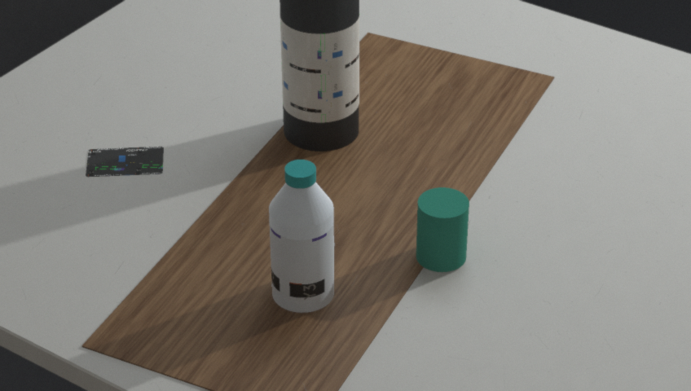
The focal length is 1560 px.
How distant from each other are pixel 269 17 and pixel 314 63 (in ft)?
1.113

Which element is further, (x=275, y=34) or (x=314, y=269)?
(x=275, y=34)

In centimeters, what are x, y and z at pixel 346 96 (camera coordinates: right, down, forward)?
(0.1, -11.1, 175.0)

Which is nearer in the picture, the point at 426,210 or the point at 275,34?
the point at 426,210

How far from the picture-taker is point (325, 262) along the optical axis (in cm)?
152.9

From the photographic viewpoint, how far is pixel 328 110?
1749 mm

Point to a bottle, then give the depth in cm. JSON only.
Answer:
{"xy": [301, 241], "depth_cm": 150.1}

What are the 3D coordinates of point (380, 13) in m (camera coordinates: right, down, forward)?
(0.046, -0.238, 2.041)

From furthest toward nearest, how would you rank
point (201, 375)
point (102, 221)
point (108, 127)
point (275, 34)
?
point (275, 34), point (108, 127), point (102, 221), point (201, 375)

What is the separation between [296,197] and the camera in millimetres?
1488

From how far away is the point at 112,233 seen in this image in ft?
5.453

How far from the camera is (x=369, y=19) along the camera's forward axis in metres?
2.029

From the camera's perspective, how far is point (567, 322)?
154.5cm

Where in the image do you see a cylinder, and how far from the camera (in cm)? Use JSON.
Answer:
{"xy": [442, 229], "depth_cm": 157.2}

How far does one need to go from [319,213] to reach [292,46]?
0.285 metres

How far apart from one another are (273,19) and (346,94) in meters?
0.318

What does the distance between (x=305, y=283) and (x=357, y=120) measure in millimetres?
317

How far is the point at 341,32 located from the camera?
66.79 inches

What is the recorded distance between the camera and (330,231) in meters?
1.516
